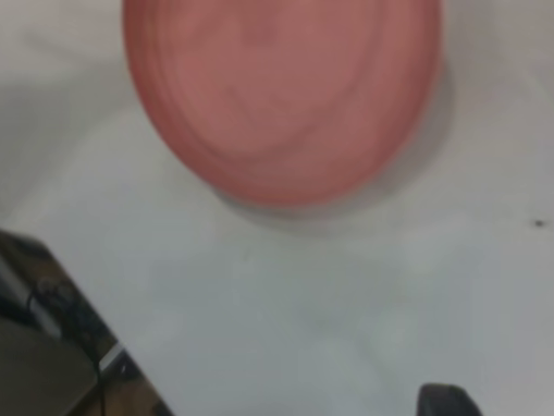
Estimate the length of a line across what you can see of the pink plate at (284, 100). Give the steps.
Real size ~ 19.1 cm
Edge pixels: (143, 102), (425, 102)
Size in the image = 425 - 143 = 282 px
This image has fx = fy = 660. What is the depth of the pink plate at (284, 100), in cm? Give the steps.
Distance = focal length * real size / size in the image = 660 * 19.1 / 282 = 44.7 cm
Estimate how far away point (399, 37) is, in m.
0.438
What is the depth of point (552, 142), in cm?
40.1
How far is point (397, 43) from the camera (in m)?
0.437
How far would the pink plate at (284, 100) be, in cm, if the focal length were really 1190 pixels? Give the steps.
Distance = focal length * real size / size in the image = 1190 * 19.1 / 282 = 80.6 cm
